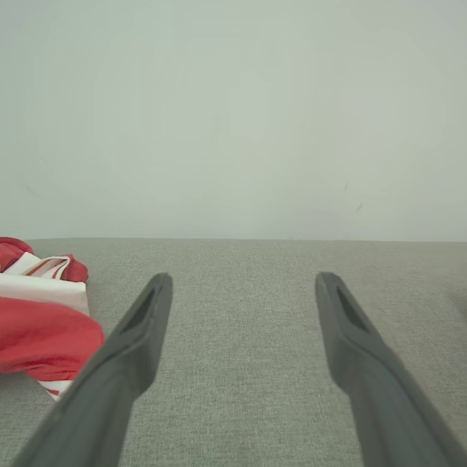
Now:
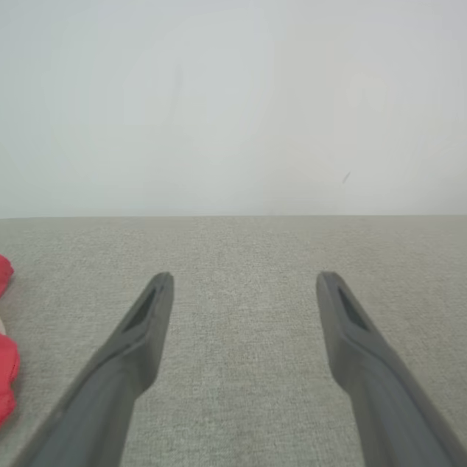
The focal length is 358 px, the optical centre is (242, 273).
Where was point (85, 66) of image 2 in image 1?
[137, 113]
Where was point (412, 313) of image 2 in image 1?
[404, 317]
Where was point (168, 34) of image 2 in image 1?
[207, 88]
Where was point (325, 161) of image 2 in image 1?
[340, 193]
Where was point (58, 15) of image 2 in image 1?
[118, 72]
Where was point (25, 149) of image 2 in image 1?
[83, 180]
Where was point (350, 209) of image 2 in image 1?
[363, 236]
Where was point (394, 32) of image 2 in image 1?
[400, 84]
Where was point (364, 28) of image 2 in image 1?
[374, 81]
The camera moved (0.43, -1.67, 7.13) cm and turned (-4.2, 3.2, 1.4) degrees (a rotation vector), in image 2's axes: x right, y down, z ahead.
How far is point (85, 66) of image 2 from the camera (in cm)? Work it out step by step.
In image 1: (137, 113)
Lens distortion: too large to triangulate
Depth ~ 46.7 cm
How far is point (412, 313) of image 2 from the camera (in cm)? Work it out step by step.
In image 1: (404, 317)
Lens distortion: small
With the camera's turn undone = (404, 317) rotated by (4.2, -3.2, -1.4) degrees = (380, 286)
Parallax in x = 380 - 412 = -32 px
Pixels from centre = 380 - 242 = 138 px
Depth = (focal length * move right - pixels from centre * move ahead) / parallax = (358 * 0.43 - 138 * 7.13) / (-32) = (153.94 - 983.94) / (-32) = -830 / (-32) = 25.9 cm
